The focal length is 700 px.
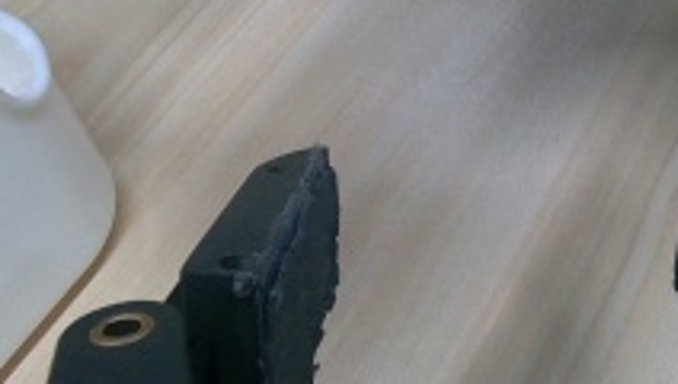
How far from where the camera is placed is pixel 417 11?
19.7 cm

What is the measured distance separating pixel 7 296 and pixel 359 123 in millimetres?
86

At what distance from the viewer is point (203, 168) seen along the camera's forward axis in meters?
0.18

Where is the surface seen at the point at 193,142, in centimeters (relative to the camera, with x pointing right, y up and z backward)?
(-3.7, 1.3, -18.7)

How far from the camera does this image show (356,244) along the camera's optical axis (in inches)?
6.53

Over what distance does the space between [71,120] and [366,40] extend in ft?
0.27

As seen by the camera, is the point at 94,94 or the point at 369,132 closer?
the point at 369,132

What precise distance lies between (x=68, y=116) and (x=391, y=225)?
0.237ft

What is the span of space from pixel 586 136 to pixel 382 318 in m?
0.07

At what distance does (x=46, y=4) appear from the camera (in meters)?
0.22

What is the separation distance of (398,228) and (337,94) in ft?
0.14

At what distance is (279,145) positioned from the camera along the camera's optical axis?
0.18m

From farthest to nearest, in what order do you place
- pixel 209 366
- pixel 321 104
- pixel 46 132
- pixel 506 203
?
pixel 321 104 → pixel 506 203 → pixel 46 132 → pixel 209 366

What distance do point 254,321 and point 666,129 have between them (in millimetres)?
134

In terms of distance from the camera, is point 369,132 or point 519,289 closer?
point 519,289

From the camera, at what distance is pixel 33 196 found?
0.457ft

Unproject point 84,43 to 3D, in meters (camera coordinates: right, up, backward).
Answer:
(-0.072, 0.043, -0.210)

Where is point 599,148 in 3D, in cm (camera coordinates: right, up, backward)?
(6.5, 1.1, -16.6)

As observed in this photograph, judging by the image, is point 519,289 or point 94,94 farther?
point 94,94

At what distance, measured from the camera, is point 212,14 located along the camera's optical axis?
20.8cm

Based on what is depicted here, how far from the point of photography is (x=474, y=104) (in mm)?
179

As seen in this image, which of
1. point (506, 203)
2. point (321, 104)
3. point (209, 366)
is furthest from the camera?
point (321, 104)

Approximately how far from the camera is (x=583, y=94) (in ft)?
0.57
